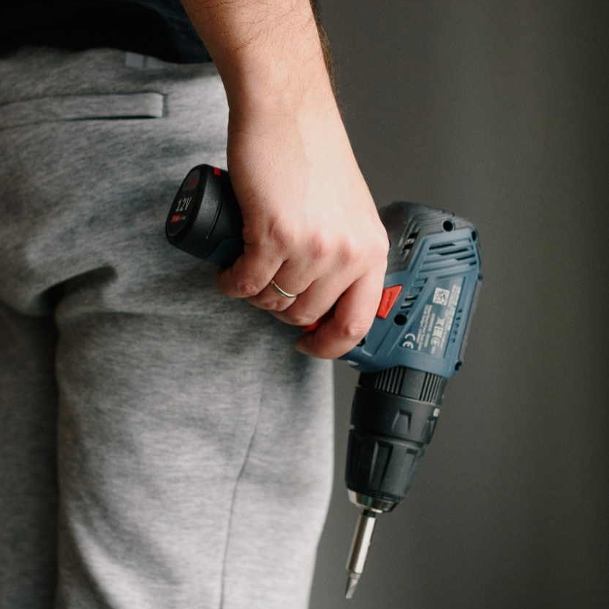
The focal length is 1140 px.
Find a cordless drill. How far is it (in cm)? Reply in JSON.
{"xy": [390, 344], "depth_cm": 68.0}
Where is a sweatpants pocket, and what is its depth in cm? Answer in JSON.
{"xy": [59, 111], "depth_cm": 66.6}
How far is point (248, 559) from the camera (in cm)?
69.3
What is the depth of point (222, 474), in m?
0.676
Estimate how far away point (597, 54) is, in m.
0.934
